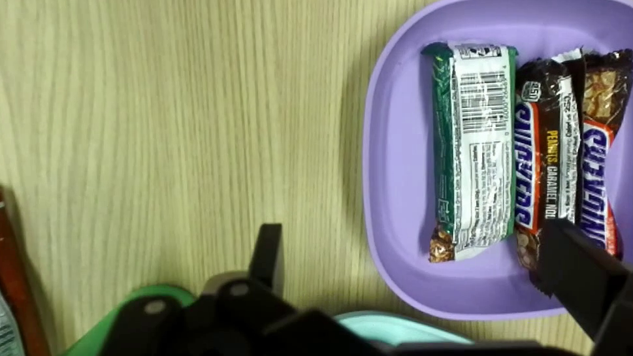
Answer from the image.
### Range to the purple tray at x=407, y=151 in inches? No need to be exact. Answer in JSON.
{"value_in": 11}

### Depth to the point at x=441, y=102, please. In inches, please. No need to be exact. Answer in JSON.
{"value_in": 10}

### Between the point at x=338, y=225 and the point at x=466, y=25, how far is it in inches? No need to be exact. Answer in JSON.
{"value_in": 5}

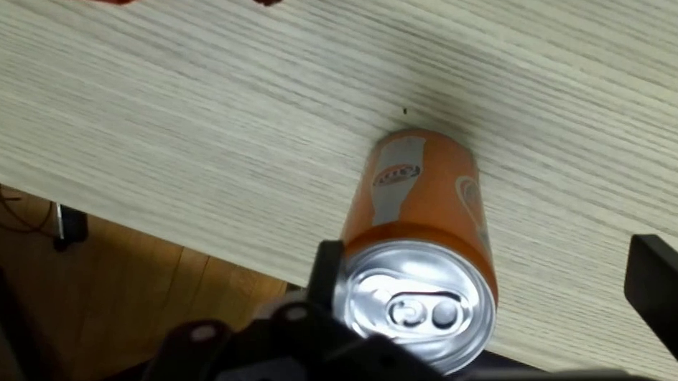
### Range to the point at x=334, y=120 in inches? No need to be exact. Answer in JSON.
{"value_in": 10}

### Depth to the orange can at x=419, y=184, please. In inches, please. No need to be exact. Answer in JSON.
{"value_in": 7}

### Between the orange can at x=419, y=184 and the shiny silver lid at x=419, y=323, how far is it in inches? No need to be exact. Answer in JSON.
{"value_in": 2}

